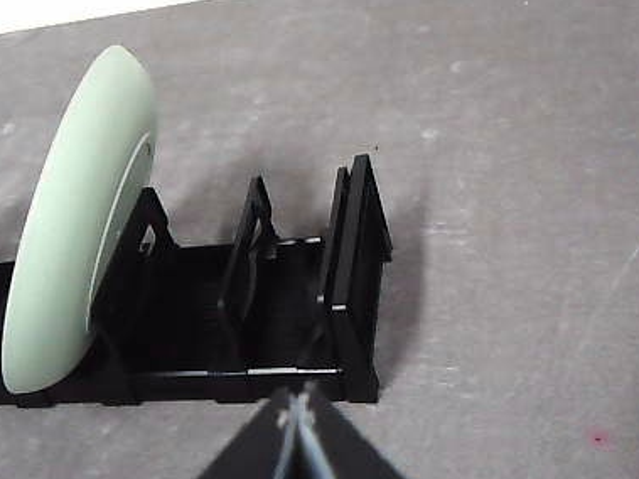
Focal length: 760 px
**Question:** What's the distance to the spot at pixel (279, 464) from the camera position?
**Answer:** 10.0 centimeters

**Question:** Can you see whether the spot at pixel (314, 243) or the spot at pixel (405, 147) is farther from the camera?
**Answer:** the spot at pixel (405, 147)

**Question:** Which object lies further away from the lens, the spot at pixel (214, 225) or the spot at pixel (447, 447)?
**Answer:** the spot at pixel (214, 225)

